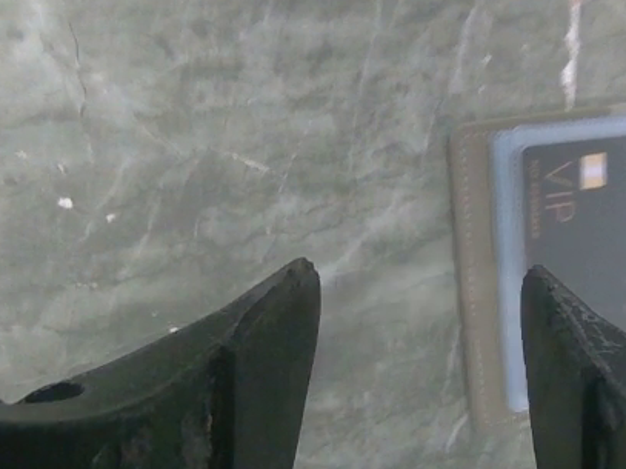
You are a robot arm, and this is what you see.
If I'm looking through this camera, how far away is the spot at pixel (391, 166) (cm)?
20.0

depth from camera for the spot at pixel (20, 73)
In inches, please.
7.0

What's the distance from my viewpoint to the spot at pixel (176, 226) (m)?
0.191

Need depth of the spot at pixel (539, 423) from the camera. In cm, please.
11.8

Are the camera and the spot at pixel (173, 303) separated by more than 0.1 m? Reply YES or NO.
YES

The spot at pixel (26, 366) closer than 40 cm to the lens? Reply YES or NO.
YES

